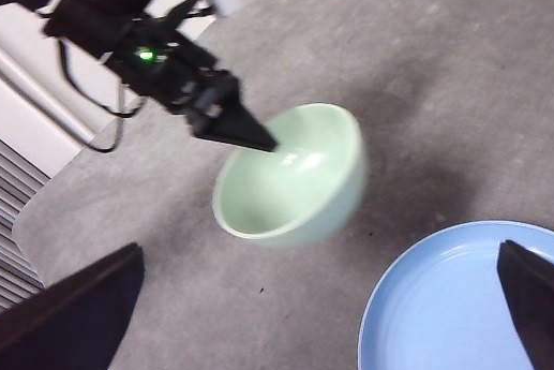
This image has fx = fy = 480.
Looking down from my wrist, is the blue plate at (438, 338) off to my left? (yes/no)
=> No
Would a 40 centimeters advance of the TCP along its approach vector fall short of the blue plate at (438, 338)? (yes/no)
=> No
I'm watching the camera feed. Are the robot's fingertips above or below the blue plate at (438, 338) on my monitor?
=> Above
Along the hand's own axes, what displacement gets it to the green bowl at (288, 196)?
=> Left by 2.9 centimeters, down by 13.3 centimeters, forward by 28.5 centimeters
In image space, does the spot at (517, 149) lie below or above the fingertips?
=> Above
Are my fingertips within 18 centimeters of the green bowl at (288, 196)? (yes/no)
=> No
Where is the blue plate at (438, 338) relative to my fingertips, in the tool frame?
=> Right by 9.2 centimeters, down by 20.8 centimeters, forward by 19.3 centimeters
